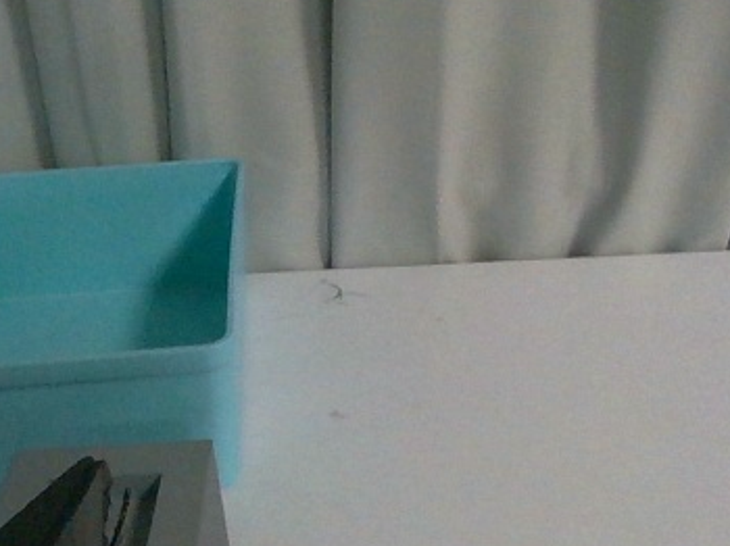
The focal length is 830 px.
> How much distance lies between the spot at pixel column 603, row 138 and the spot at pixel column 493, row 11, point to point? Measure in millimetres. Just the number.
138
> How much distance lies between the spot at pixel column 480, row 338 and the spot at pixel column 222, row 528, point to point? Measure in millimetres. Just the number.
251
> How much distance lies between the spot at pixel column 624, row 301 and the spot at pixel column 286, row 517, point to point? Measure in millimetres. Just the number.
310
